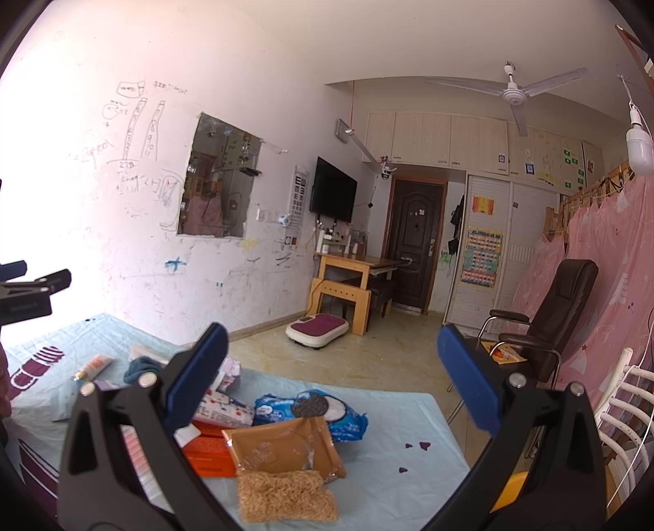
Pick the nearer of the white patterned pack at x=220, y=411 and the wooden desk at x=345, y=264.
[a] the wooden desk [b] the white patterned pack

[b]

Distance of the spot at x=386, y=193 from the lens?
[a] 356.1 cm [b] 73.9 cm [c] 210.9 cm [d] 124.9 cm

[a]

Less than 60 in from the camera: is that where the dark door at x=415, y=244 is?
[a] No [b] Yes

[a]

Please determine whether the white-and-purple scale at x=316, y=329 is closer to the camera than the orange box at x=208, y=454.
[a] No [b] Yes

[a]

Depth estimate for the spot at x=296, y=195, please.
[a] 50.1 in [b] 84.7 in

[b]

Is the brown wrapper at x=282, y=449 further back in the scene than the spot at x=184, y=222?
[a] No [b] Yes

[a]

